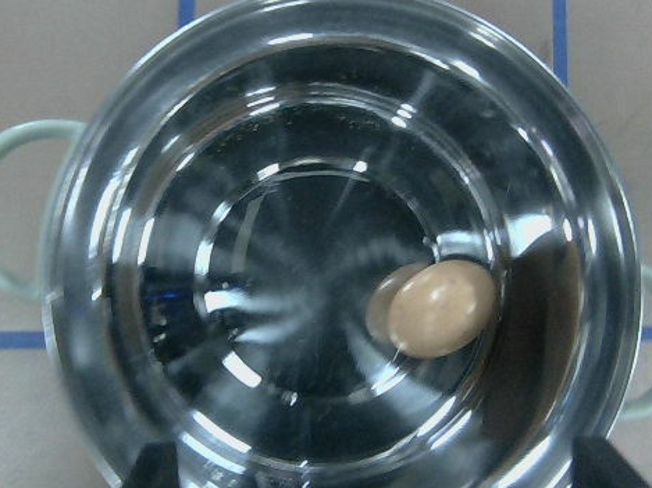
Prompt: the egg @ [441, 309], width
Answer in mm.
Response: About 43 millimetres.

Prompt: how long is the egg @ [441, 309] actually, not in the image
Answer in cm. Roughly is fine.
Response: Around 6 centimetres long.

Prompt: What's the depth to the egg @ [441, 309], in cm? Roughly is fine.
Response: Somewhere near 31 centimetres.

